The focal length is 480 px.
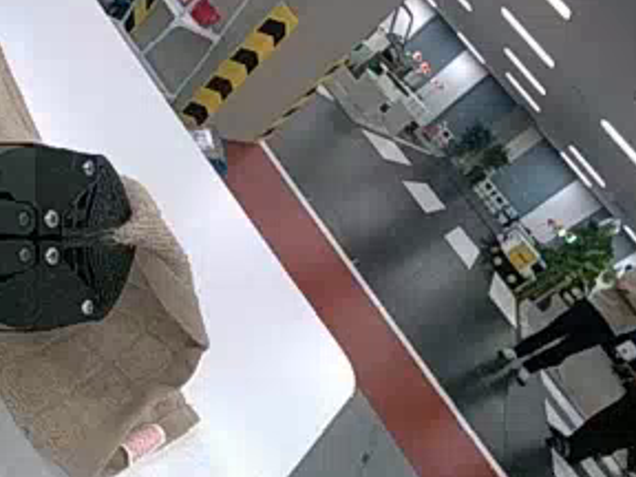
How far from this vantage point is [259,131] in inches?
117.55

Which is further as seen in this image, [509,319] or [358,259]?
[509,319]

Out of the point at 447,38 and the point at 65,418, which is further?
the point at 447,38

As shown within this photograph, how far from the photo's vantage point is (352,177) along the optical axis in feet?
15.332

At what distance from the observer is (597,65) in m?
5.839

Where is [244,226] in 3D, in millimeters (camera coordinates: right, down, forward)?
(-85, -14, 541)

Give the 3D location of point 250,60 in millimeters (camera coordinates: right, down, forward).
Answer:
(-325, -851, 2267)

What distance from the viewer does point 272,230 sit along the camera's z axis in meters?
2.553

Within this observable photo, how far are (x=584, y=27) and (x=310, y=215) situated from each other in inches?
171.12

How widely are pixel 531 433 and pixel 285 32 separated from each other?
11.556 ft

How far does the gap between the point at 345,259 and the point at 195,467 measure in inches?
112.13

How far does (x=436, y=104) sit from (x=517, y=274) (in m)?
5.531

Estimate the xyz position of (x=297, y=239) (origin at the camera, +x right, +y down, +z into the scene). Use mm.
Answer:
(-124, 5, 2730)

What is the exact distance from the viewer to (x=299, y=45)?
2411mm

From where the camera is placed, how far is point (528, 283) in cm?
806.5

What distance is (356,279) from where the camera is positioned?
10.085ft

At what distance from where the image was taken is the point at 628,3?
416.5 centimetres

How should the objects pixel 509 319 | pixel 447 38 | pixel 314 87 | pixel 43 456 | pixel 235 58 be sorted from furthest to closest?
pixel 447 38 > pixel 509 319 > pixel 314 87 > pixel 235 58 > pixel 43 456

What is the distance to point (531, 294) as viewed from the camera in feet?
26.050

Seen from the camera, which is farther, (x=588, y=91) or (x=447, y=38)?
(x=447, y=38)

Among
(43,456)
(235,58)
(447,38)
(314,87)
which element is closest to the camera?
(43,456)

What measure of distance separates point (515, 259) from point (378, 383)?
650.4cm

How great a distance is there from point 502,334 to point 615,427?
1.611 metres
